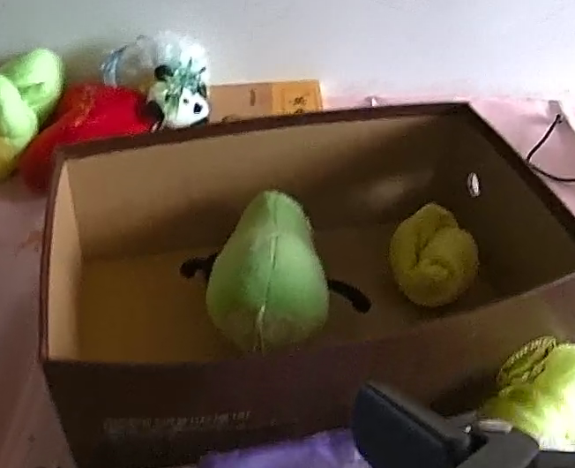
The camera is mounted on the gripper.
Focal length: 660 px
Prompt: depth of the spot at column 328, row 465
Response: 31.1 cm

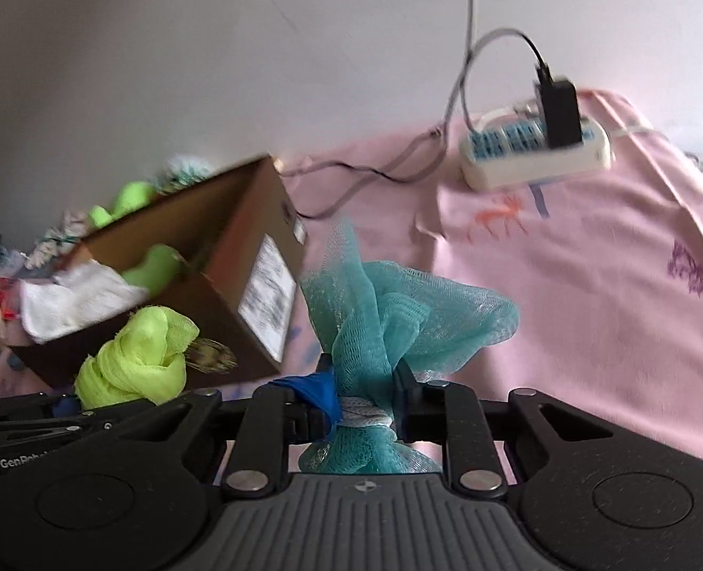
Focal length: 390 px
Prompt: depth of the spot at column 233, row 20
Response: 50.7 cm

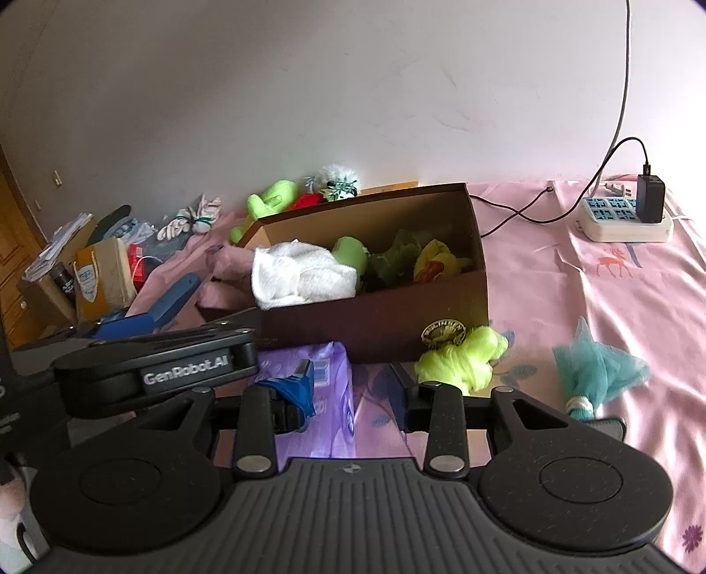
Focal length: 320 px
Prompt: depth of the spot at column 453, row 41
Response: 46.6 cm

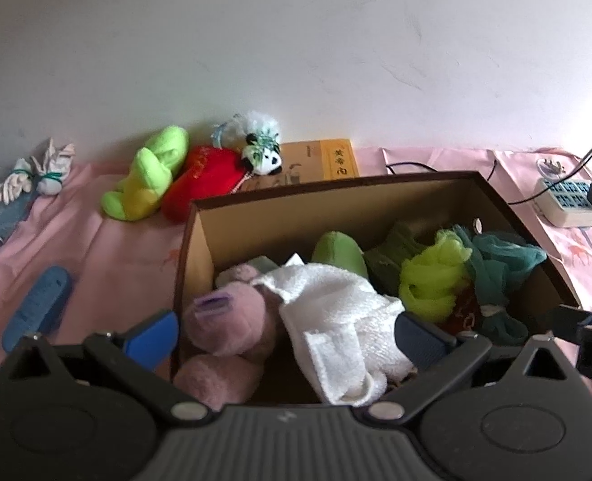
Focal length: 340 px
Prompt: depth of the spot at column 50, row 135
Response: 54.9 cm

